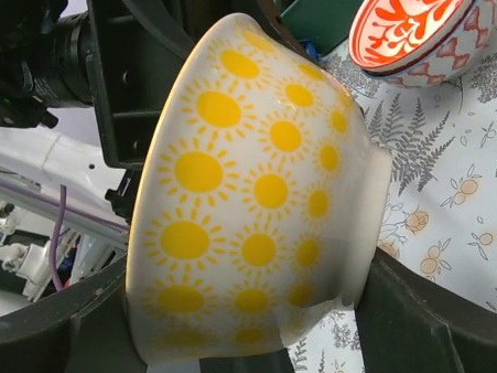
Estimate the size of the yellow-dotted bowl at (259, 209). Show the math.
Actual size ≈ 8.8 cm
Edge pixels: (227, 356), (293, 52)
Size in the image = √((293 - 227)² + (356 - 52)²) = 311 px
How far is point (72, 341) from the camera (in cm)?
7.5
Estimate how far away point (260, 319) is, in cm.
11.1
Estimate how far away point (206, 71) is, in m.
0.104
